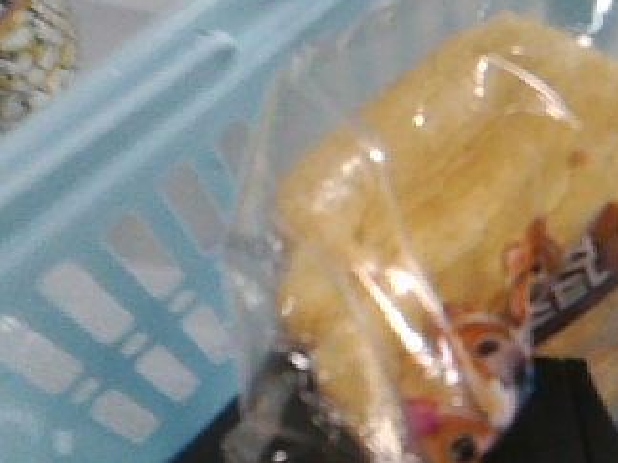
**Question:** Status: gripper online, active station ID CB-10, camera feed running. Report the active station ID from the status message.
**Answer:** CB-10

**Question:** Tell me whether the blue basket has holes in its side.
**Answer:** Yes, it does.

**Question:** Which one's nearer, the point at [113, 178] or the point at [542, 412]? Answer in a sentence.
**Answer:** Comparing the point at [113, 178] and the point at [542, 412], the smaller distance from the camera belongs to the point at [542, 412].

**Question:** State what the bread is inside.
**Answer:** A clear plastic wrapper

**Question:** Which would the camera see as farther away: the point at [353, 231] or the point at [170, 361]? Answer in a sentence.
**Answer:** From the camera's viewpoint, the farther of the point at [353, 231] and the point at [170, 361] is the point at [170, 361].

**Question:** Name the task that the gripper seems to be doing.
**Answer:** Moving packaged bread into or out of a basket

